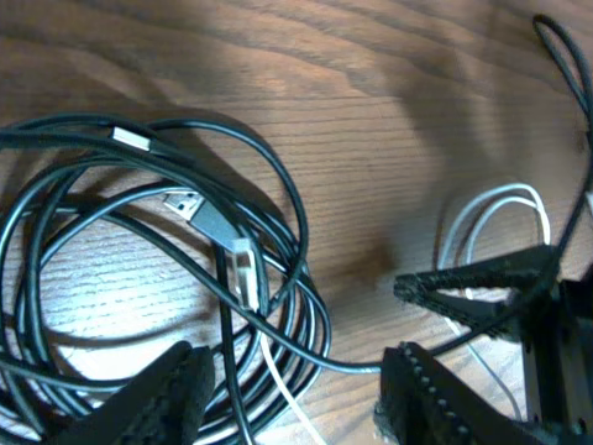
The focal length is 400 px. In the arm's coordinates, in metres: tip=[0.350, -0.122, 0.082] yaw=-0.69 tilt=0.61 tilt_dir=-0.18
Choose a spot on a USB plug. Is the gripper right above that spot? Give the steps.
USB plug: pixel (183, 202)
Going straight down, the gripper lands at: (191, 276)
Gap right in the picture ≈ -0.001 m
Gap up in the picture ≈ 0.029 m
Picture right, in the arm's axes = (cos(yaw), sin(yaw)) = (cos(-0.69), sin(-0.69)) = (0.771, -0.637)
Picture up, in the arm's axes = (-sin(yaw), cos(yaw)) = (0.637, 0.771)
Move = gap right × picture right + gap up × picture up = -0.001 × (0.771, -0.637) + 0.029 × (0.637, 0.771) = (0.018, 0.023) m
Goal = tip + move = (0.350, -0.122) + (0.018, 0.023) = (0.368, -0.099) m
Length of the move = √(0.018² + 0.023²) = 0.029 m
Lined up (within 0.02 m)? 0.029 ≥ 0.02, so no
